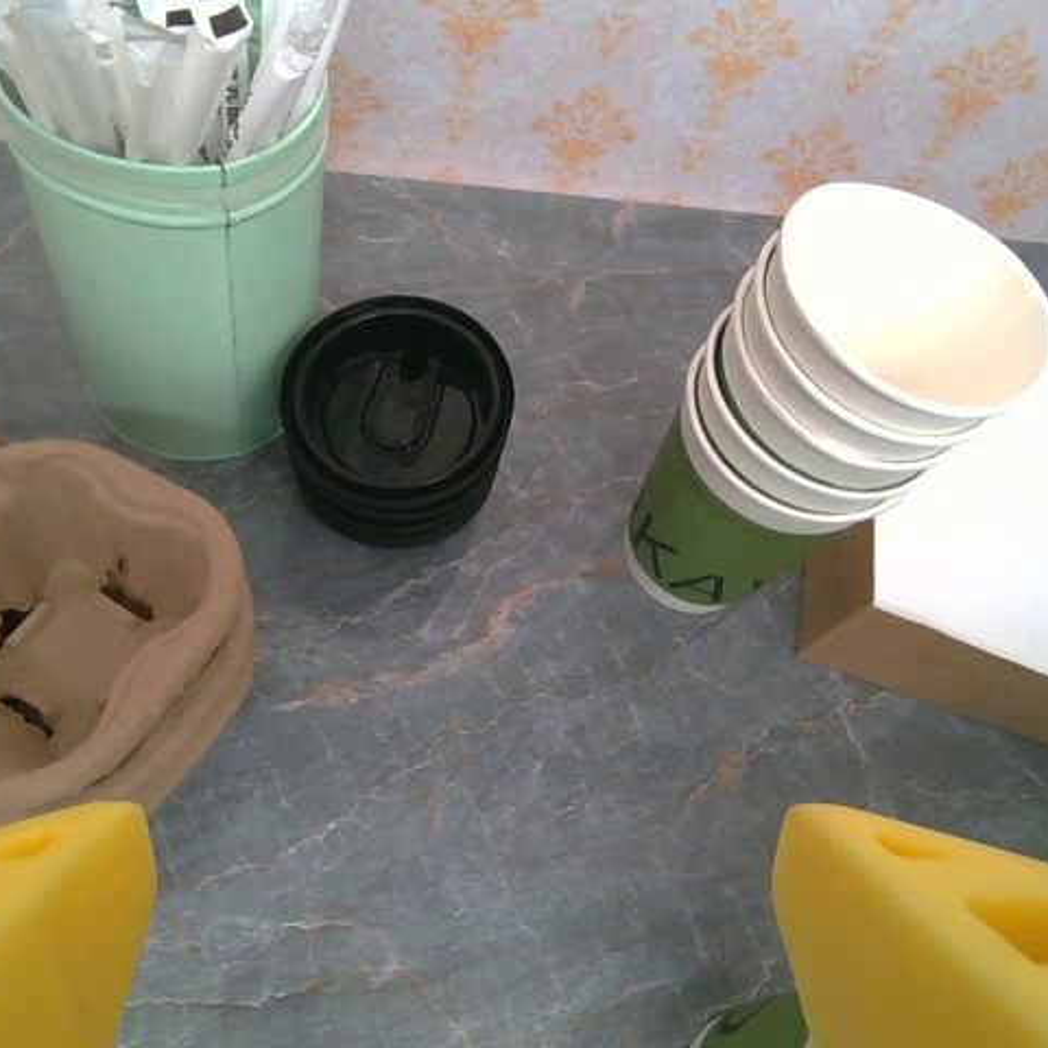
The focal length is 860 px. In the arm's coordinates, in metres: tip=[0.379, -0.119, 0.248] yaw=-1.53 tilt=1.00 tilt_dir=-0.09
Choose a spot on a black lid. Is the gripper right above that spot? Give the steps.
Black lid: at (398, 398)
Spot straight below the gripper: (330, 973)
Offset right in the picture ≈ 0.009 m
Offset up in the picture ≈ 0.208 m
Picture right, in the arm's axes = (cos(yaw), sin(yaw)) = (cos(-1.53), sin(-1.53)) = (0.041, -0.999)
Picture up, in the arm's axes = (-sin(yaw), cos(yaw)) = (0.999, 0.041)
Move = offset right × picture right + offset up × picture up = 0.009 × (0.041, -0.999) + 0.208 × (0.999, 0.041) = (0.208, 0.000) m
Target = tip + move = (0.379, -0.119) + (0.208, 0.000) = (0.587, -0.119) m
Distance to move = √(0.208² + 0.000²) = 0.208 m
Lined up (within 0.02 m)? 0.208 ≥ 0.02, so no
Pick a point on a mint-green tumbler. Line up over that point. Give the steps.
Mint-green tumbler: at (184, 267)
Spot straight below the gripper: (330, 973)
Offset right in the picture ≈ -0.071 m
Offset up in the picture ≈ 0.203 m
Picture right, in the arm's axes = (cos(yaw), sin(yaw)) = (cos(-1.53), sin(-1.53)) = (0.041, -0.999)
Picture up, in the arm's axes = (-sin(yaw), cos(yaw)) = (0.999, 0.041)
Move = offset right × picture right + offset up × picture up = -0.071 × (0.041, -0.999) + 0.203 × (0.999, 0.041) = (0.200, 0.079) m
Target = tip + move = (0.379, -0.119) + (0.200, 0.079) = (0.579, -0.040) m
Distance to move = √(0.200² + 0.079²) = 0.215 m
Lined up before the move (within 0.02 m)? 0.215 ≥ 0.02, so no
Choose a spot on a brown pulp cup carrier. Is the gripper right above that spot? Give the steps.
Brown pulp cup carrier: at (29, 612)
Spot straight below the gripper: (330, 973)
Offset right in the picture ≈ -0.110 m
Offset up in the picture ≈ 0.103 m
Picture right, in the arm's axes = (cos(yaw), sin(yaw)) = (cos(-1.53), sin(-1.53)) = (0.041, -0.999)
Picture up, in the arm's axes = (-sin(yaw), cos(yaw)) = (0.999, 0.041)
Move = offset right × picture right + offset up × picture up = -0.110 × (0.041, -0.999) + 0.103 × (0.999, 0.041) = (0.098, 0.114) m
Target = tip + move = (0.379, -0.119) + (0.098, 0.114) = (0.477, -0.005) m
Distance to move = √(0.098² + 0.114²) = 0.150 m
Lined up (within 0.02 m)? 0.150 ≥ 0.02, so no
